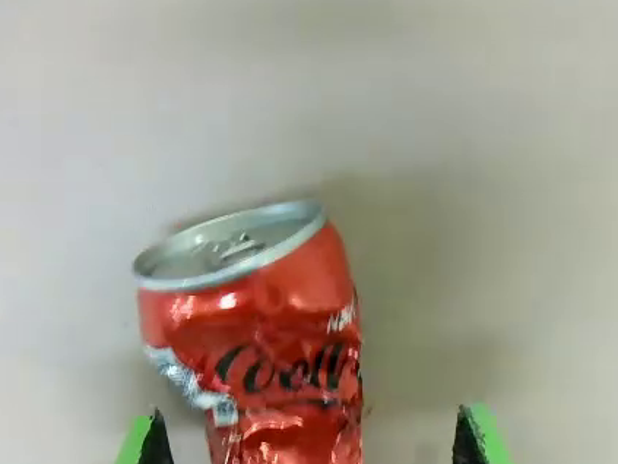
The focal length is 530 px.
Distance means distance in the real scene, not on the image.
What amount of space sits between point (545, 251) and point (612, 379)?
6.5 cm

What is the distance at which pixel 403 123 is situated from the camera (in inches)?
5.92

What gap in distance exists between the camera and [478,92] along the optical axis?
15.1cm

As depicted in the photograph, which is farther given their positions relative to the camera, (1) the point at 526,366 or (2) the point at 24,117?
(1) the point at 526,366

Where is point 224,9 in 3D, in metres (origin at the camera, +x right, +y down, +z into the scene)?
(-0.023, -0.063, 0.140)

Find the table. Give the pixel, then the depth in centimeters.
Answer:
(532, 144), 15.5 centimeters

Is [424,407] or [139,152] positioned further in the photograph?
[424,407]

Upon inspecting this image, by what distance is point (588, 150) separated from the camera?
0.516ft

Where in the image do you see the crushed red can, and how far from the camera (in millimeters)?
(271,365), 113 millimeters

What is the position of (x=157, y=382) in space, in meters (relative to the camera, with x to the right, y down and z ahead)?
(-0.048, 0.047, 0.158)

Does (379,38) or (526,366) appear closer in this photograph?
(379,38)

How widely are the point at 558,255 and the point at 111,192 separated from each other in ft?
0.466

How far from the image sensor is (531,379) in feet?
0.560

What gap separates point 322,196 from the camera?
0.499 feet

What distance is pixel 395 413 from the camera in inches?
6.61

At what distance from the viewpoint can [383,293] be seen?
0.159 metres

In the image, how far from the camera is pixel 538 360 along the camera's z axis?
0.170 metres

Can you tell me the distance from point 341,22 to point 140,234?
0.275 ft

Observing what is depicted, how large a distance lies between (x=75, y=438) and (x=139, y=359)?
1.60 inches
